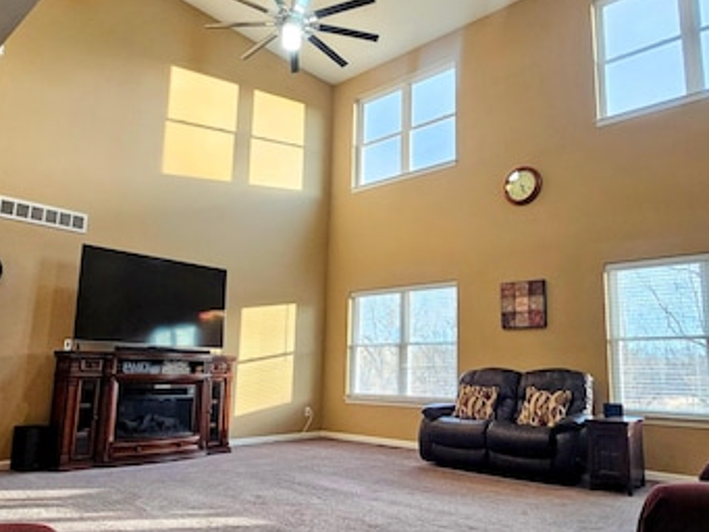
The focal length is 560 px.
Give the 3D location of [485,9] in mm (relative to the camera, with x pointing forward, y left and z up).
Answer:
(6873, -1607, 3103)

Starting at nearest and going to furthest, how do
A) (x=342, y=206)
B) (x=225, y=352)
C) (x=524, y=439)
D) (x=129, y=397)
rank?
(x=524, y=439) < (x=129, y=397) < (x=225, y=352) < (x=342, y=206)

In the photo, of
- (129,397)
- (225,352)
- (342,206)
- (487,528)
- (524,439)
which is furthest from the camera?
(342,206)

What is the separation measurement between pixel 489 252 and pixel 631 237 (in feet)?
5.09

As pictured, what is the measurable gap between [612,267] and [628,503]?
7.60 feet

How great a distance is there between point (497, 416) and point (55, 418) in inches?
165

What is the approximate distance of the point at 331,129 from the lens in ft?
28.3

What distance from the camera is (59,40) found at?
605cm

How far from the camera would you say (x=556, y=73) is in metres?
6.20

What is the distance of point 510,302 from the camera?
6.03 metres

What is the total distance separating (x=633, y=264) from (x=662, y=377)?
1073mm

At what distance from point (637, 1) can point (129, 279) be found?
6014mm

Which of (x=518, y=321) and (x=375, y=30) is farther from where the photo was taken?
(x=375, y=30)

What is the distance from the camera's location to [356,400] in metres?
7.36

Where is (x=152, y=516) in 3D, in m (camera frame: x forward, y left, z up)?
(3.53, 1.27, -1.59)

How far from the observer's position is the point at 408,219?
288 inches

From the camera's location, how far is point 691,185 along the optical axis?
504 centimetres

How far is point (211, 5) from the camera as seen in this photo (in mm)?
7188

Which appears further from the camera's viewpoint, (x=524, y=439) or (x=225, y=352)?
(x=225, y=352)

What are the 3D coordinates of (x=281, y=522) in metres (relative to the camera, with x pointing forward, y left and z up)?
(3.37, 0.44, -1.57)

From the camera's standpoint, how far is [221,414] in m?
6.36

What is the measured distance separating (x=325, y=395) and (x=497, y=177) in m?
3.74

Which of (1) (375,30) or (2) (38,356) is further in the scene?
(1) (375,30)
